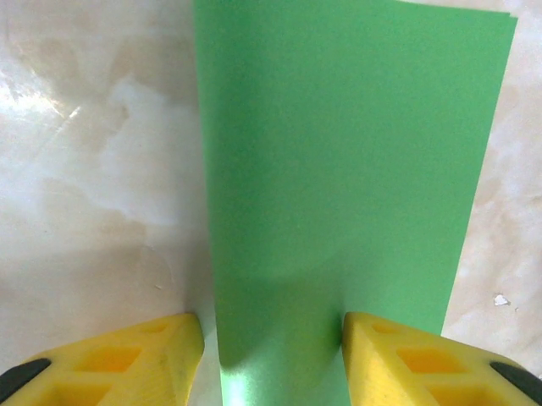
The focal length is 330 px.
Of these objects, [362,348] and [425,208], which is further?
[425,208]

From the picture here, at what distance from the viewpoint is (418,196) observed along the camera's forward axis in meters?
0.099

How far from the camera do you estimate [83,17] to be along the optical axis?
6.1 centimetres

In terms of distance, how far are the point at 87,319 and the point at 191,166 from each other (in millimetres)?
46

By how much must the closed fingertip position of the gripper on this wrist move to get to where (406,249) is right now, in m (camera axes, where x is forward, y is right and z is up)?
(0.010, 0.043, 0.021)

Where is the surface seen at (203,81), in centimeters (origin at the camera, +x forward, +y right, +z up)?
(7.0, -1.3, 2.6)

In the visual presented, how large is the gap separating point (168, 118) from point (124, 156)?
0.041 feet

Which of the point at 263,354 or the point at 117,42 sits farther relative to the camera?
the point at 263,354

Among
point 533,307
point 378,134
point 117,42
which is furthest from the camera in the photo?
point 533,307

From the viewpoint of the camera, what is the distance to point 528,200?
12.2 cm

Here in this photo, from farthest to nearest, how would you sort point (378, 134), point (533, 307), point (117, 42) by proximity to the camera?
point (533, 307)
point (378, 134)
point (117, 42)

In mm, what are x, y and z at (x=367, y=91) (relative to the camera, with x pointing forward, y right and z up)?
(82, 25, 28)

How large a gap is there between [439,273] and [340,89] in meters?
0.076

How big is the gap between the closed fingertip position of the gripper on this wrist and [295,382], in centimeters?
2.0

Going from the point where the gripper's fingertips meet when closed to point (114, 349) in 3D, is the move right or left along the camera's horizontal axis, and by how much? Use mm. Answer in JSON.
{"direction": "left", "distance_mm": 33}

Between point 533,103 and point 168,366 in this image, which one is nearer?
point 168,366

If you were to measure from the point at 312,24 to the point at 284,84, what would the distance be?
1.4 centimetres

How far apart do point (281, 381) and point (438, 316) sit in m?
0.067

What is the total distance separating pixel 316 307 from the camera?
0.093 metres

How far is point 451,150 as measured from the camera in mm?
99

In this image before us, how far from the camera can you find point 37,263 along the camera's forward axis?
0.073 metres

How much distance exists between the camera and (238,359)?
0.305 ft

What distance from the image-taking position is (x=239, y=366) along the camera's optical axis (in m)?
0.094

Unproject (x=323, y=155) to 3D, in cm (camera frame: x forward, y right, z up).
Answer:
(8.2, 1.4, 1.2)

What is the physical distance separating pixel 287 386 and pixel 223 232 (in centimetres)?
5.2

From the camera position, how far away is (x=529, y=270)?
0.451ft

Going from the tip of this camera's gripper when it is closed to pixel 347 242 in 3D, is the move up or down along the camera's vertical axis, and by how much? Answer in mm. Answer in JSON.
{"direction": "up", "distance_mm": 24}
